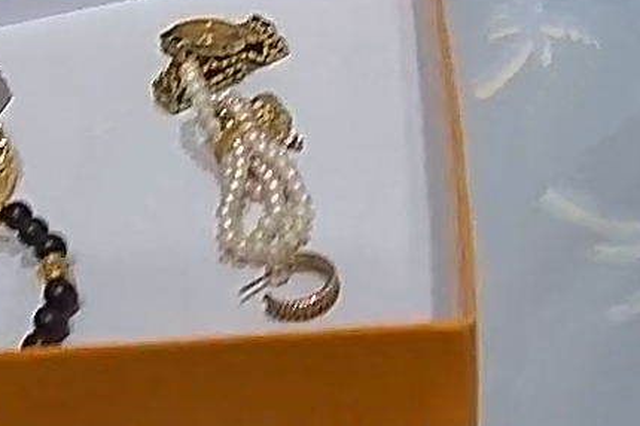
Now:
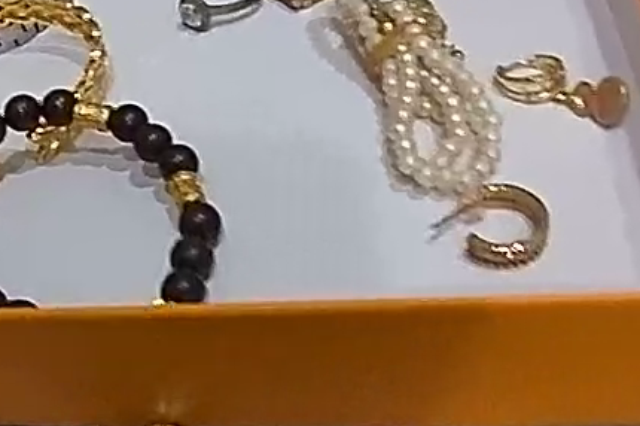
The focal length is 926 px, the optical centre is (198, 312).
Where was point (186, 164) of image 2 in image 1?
[55, 248]
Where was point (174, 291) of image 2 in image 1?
[30, 345]
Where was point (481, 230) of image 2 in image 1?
[279, 290]
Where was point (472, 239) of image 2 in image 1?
[268, 298]
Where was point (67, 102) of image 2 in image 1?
out of view
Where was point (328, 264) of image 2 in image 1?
[156, 323]
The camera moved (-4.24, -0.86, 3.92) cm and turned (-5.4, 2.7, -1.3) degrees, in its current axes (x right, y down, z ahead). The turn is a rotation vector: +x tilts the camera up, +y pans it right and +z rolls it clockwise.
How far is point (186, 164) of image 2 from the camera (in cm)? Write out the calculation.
Match in image 1: (55, 248)
Lens distortion: small
With the camera's turn undone = (55, 248) rotated by (5.4, -2.7, 1.3) degrees = (11, 155)
Shift in x = 11 - 186 = -175 px
Pixels from centre = 11 - 198 = -187 px
Depth = (focal length * move right - pixels from centre * move ahead) / shift = (926 * (-4.24) - (-187) * 3.92) / (-175) = (-3926.24 - (-733.04)) / (-175) = -3193.2 / (-175) = 18.2 cm
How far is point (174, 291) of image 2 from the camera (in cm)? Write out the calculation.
Match in image 1: (30, 345)
Lens distortion: small
With the camera's turn undone = (30, 345) rotated by (5.4, -2.7, 1.3) degrees = (-15, 253)
Shift in x = -15 - 174 = -189 px
Pixels from centre = -15 - 198 = -213 px
Depth = (focal length * move right - pixels from centre * move ahead) / shift = (926 * (-4.24) - (-213) * 3.92) / (-189) = (-3926.24 - (-834.96)) / (-189) = -3091.28 / (-189) = 16.4 cm
